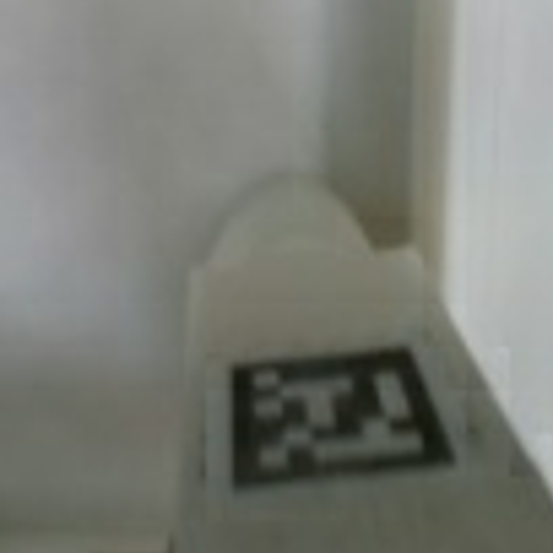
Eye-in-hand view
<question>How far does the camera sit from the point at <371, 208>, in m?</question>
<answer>Its depth is about 0.139m.</answer>
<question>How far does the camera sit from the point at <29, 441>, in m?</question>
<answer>Its depth is about 0.140m.</answer>
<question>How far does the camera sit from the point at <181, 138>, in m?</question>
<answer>Its depth is about 0.136m.</answer>
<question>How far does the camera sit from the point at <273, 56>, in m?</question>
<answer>Its depth is about 0.135m.</answer>
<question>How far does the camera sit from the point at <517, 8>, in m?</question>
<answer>Its depth is about 0.114m.</answer>
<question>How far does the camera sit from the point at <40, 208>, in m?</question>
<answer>Its depth is about 0.136m.</answer>
